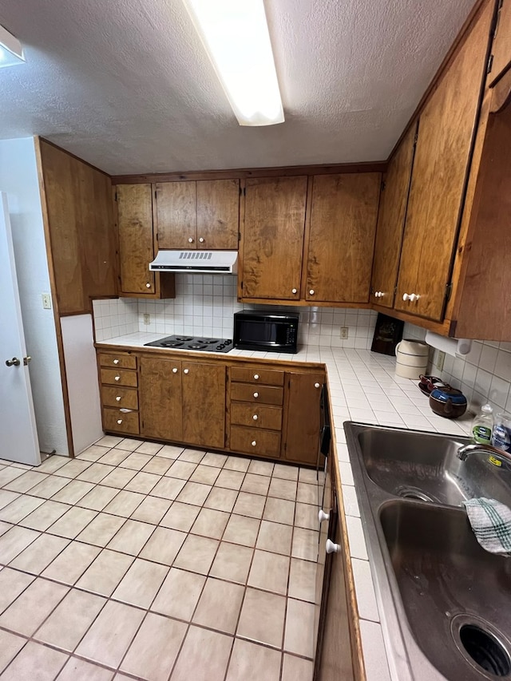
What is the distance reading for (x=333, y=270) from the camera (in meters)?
2.23

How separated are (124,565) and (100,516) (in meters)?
0.42

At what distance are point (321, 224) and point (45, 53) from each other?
173 cm

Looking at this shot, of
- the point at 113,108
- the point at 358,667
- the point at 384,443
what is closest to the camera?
the point at 358,667

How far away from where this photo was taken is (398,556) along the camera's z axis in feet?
2.50

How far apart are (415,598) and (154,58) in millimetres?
1985

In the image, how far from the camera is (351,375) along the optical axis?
183 cm

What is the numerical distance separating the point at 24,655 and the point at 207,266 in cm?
224

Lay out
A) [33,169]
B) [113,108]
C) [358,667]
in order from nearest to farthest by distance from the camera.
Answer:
1. [358,667]
2. [113,108]
3. [33,169]

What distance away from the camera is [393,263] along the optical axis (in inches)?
63.6

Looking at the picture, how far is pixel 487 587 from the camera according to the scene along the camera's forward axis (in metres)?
0.71

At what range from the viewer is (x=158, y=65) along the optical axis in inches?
45.9

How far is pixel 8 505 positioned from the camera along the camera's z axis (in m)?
1.82

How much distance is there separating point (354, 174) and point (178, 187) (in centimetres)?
141

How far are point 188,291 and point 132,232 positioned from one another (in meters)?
0.71

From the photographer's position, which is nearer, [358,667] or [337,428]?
[358,667]

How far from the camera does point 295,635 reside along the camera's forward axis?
120 centimetres

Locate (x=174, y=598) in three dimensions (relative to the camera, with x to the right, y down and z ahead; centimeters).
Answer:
(-38, 122, 133)

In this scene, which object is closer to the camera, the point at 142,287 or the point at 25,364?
the point at 25,364

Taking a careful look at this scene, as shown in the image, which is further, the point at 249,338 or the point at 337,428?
the point at 249,338

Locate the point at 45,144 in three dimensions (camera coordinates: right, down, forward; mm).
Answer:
(-1424, -1324, 1893)

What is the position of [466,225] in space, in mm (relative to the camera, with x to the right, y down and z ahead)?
(632, -344, 837)

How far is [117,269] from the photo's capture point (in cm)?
262
